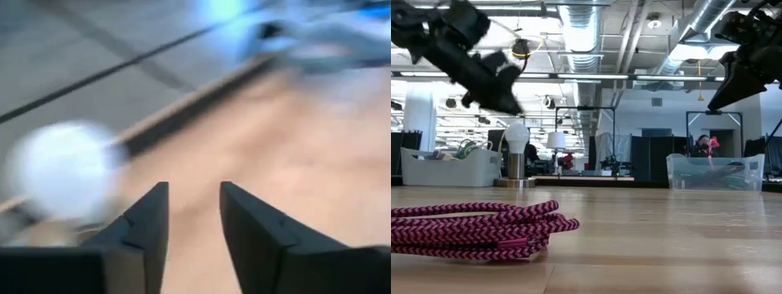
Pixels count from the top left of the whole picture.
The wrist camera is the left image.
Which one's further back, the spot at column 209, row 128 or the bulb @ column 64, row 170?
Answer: The spot at column 209, row 128
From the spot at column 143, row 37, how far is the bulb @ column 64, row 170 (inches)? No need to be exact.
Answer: Around 99 inches
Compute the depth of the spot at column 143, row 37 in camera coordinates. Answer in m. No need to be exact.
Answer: Around 2.39 metres
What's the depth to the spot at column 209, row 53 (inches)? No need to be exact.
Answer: Around 89 inches
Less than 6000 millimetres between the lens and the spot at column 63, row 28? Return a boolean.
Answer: True
